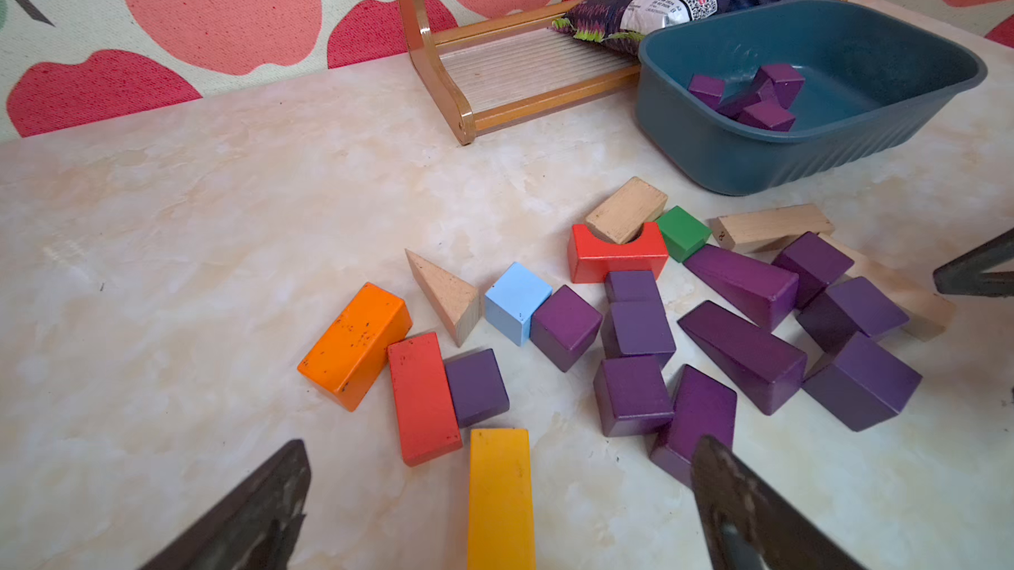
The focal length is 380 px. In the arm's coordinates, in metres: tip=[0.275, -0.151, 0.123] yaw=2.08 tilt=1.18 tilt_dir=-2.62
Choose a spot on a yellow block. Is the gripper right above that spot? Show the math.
Yellow block: at (499, 480)
Going straight down, the gripper lands at: (502, 512)
Gap right in the image ≈ -0.001 m
Gap up in the image ≈ 0.012 m
Image right, in the arm's axes = (cos(yaw), sin(yaw)) = (cos(2.08), sin(2.08)) = (-0.487, 0.873)
Image up, in the arm's axes = (-sin(yaw), cos(yaw)) = (-0.873, -0.487)
Move = gap right × image right + gap up × image up = -0.001 × (-0.487, 0.873) + 0.012 × (-0.873, -0.487) = (-0.010, -0.007) m
Goal = tip + move = (0.275, -0.151) + (-0.010, -0.007) = (0.265, -0.158) m
Length of the move = √((-0.010)² + (-0.007)²) = 0.012 m
Lined up (within 0.02 m)? 0.012 < 0.02, so yes
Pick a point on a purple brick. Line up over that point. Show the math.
Purple brick: at (863, 384)
Going straight down, the gripper lands at: (502, 512)
Gap right in the image ≈ 0.178 m
Gap up in the image ≈ 0.045 m
Image right, in the arm's axes = (cos(yaw), sin(yaw)) = (cos(2.08), sin(2.08)) = (-0.487, 0.873)
Image up, in the arm's axes = (-sin(yaw), cos(yaw)) = (-0.873, -0.487)
Move = gap right × image right + gap up × image up = 0.178 × (-0.487, 0.873) + 0.045 × (-0.873, -0.487) = (-0.126, 0.133) m
Goal = tip + move = (0.275, -0.151) + (-0.126, 0.133) = (0.149, -0.018) m
Length of the move = √((-0.126)² + 0.133²) = 0.183 m
Already lined up (within 0.02 m)? 0.183 ≥ 0.02, so no
